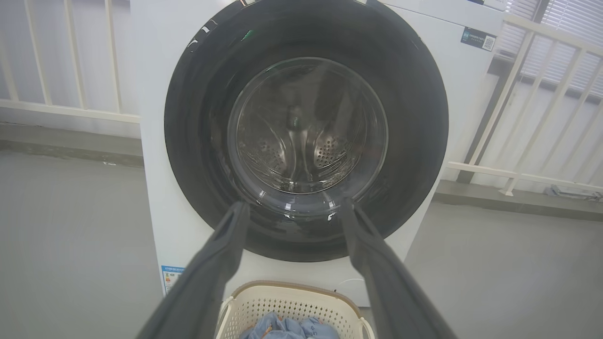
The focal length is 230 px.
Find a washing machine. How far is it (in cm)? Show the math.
Location: (306, 94)
Opposite edges: (143, 153), (446, 153)
Apparent size = 446 - 143 = 303 px
Actual size ≈ 52.9 cm
Distance from the camera = focal length · actual size / apparent size = 230 · 52.9 / 303 = 40.2 cm
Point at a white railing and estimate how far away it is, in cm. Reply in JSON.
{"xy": [516, 174], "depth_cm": 135.6}
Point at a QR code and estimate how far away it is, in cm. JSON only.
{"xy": [488, 41], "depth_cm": 37.5}
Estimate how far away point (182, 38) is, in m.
0.35
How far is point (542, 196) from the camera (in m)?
1.42
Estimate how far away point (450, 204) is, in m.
1.35
